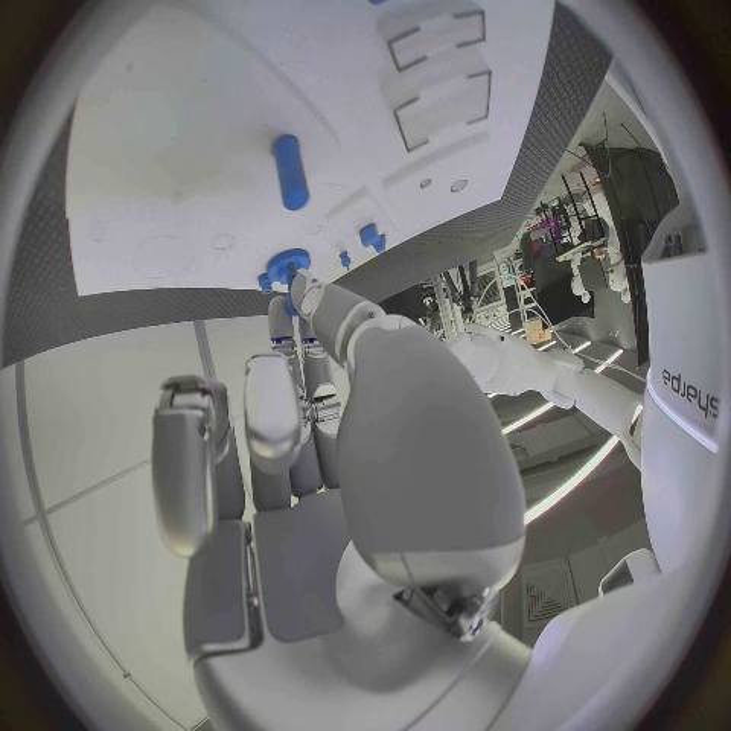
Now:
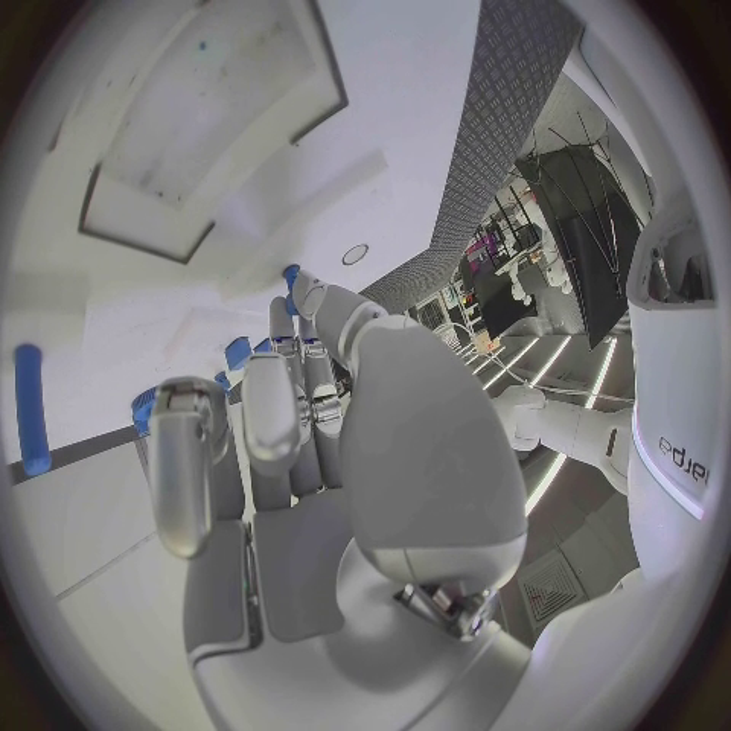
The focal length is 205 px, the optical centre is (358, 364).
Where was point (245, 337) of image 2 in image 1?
[375, 224]
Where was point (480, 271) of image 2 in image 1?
[541, 254]
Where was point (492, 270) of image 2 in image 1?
[554, 255]
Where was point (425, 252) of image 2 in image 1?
[498, 202]
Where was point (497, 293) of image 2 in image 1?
[555, 281]
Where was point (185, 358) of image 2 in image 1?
[332, 225]
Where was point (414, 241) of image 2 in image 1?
[493, 190]
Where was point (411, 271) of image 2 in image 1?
[485, 218]
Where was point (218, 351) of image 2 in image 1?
[353, 229]
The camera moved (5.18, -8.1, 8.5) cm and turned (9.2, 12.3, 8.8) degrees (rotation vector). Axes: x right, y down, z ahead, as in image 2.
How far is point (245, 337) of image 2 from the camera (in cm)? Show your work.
Same point in image 1: (375, 224)
Lens distortion: too large to triangulate
Depth by eye ~ 17.0 cm
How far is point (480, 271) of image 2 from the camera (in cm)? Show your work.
Same point in image 1: (541, 254)
Lens distortion: too large to triangulate
Depth by eye ~ 201.6 cm
